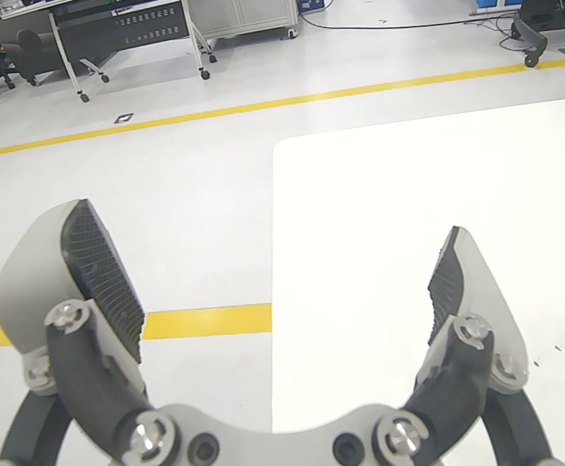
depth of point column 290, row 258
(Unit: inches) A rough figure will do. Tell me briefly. Point column 290, row 258 has a depth from the camera of 14 inches.
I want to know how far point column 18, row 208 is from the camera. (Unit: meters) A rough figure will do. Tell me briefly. The camera sees point column 18, row 208 at a depth of 1.93 meters.
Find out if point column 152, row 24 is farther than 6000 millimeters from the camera no
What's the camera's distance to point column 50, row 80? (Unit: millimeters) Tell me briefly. Looking through the camera, point column 50, row 80 is about 3421 millimeters away.
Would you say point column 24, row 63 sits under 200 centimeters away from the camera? no
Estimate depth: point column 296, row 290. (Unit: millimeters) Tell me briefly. The distance from the camera to point column 296, row 290 is 337 millimeters.
